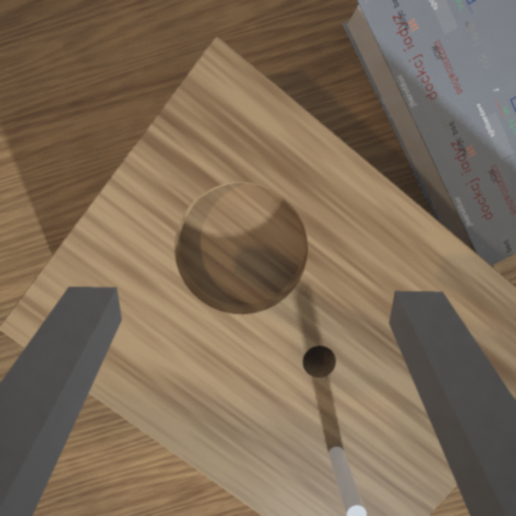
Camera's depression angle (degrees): 82°
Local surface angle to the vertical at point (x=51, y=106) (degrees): 90°
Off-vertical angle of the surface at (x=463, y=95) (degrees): 90°
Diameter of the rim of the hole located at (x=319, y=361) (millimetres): 14 mm
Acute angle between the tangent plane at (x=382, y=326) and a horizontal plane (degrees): 0°
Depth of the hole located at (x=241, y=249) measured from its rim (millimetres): 16 mm
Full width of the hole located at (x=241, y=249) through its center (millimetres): 53 mm
